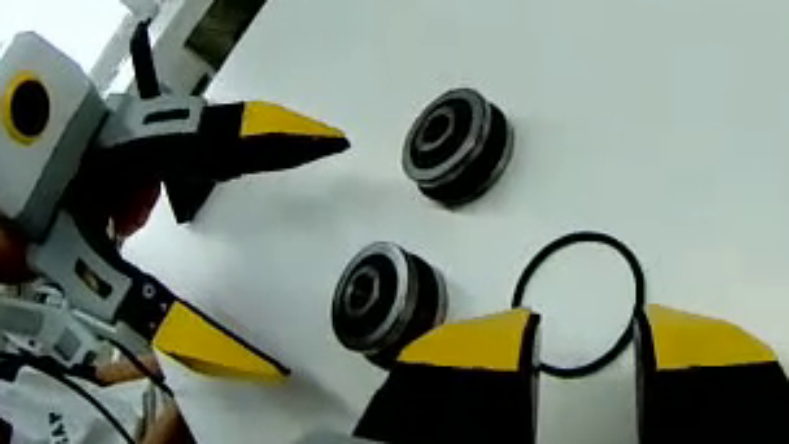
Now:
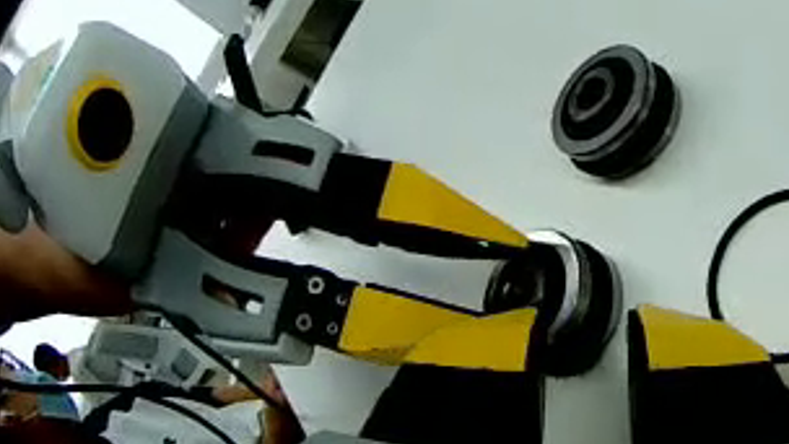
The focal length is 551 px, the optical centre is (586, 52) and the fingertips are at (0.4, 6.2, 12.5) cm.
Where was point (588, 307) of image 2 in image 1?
[414, 313]
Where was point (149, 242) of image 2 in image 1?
[52, 211]
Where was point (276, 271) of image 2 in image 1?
[126, 271]
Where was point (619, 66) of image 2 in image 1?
[460, 106]
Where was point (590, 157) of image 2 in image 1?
[431, 184]
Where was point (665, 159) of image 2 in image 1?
[497, 190]
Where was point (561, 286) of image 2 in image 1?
[394, 293]
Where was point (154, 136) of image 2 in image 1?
[65, 122]
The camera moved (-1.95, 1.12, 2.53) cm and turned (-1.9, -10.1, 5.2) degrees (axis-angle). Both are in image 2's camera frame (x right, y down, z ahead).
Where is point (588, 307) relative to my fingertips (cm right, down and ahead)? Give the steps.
Same point in image 1: (414, 313)
Lens distortion: too large to triangulate
Depth by eye ≈ 13.7 cm
Right of the camera ≈ 0.1 cm
Down from the camera ≈ 6.9 cm
Offset = (right, down, depth) − fingertips = (0.1, 6.9, 13.7) − (0.4, 6.2, 12.5) = (-0.3, 0.7, 1.2) cm
Would the fingertips close on that exact spot? maybe
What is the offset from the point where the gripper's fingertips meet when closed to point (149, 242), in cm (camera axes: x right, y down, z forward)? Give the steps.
Same point in image 1: (52, 211)
Lens distortion: too large to triangulate
Depth by eye ≈ 13.3 cm
Right of the camera ≈ -14.7 cm
Down from the camera ≈ 6.4 cm
Offset = (right, down, depth) − fingertips = (-14.7, 6.4, 13.3) − (0.4, 6.2, 12.5) = (-15.1, 0.2, 0.8) cm
Would the fingertips close on that exact spot? no
